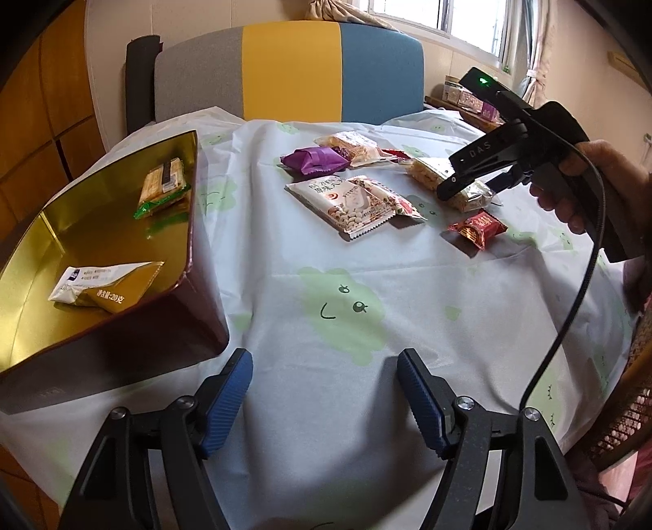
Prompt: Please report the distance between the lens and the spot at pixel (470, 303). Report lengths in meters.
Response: About 0.147 meters

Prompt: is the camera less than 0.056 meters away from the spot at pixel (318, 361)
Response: Nope

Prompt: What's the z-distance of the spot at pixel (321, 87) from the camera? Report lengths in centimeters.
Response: About 72.2 centimeters

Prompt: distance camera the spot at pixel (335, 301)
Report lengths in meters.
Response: About 0.142 meters

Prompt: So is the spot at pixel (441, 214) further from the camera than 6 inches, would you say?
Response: Yep

